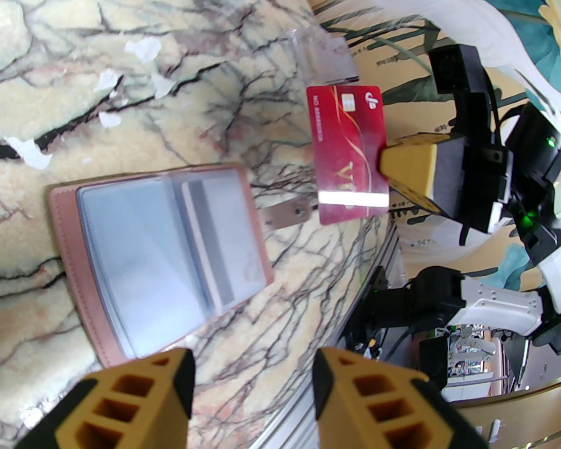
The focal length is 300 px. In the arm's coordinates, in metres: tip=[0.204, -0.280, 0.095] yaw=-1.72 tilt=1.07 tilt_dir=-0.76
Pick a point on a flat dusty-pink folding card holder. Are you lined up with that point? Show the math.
Flat dusty-pink folding card holder: at (85, 263)
Going straight down, the gripper lands at: (134, 331)
Error right in the picture ≈ -0.031 m
Error up in the picture ≈ 0.034 m
Picture right, in the arm's axes = (cos(yaw), sin(yaw)) = (cos(-1.72), sin(-1.72)) = (-0.149, -0.989)
Picture up, in the arm's axes = (-sin(yaw), cos(yaw)) = (0.989, -0.149)
Move = error right · picture right + error up · picture up = -0.031 · (-0.149, -0.989) + 0.034 · (0.989, -0.149) = (0.038, 0.026) m
New position = tip + move = (0.204, -0.280) + (0.038, 0.026) = (0.242, -0.254) m
Length of the move = √(0.038² + 0.026²) = 0.046 m
Lined up (within 0.02 m)? 0.046 ≥ 0.02, so no
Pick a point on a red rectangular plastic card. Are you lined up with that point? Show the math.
Red rectangular plastic card: at (348, 153)
Going straight down, the gripper lands at: (134, 331)
Error right in the picture ≈ 0.078 m
Error up in the picture ≈ 0.103 m
Picture right, in the arm's axes = (cos(yaw), sin(yaw)) = (cos(-1.72), sin(-1.72)) = (-0.149, -0.989)
Picture up, in the arm's axes = (-sin(yaw), cos(yaw)) = (0.989, -0.149)
Move = error right · picture right + error up · picture up = 0.078 · (-0.149, -0.989) + 0.103 · (0.989, -0.149) = (0.090, -0.092) m
New position = tip + move = (0.204, -0.280) + (0.090, -0.092) = (0.294, -0.372) m
Length of the move = √(0.090² + (-0.092)²) = 0.129 m
Lined up (within 0.02 m)? 0.129 ≥ 0.02, so no
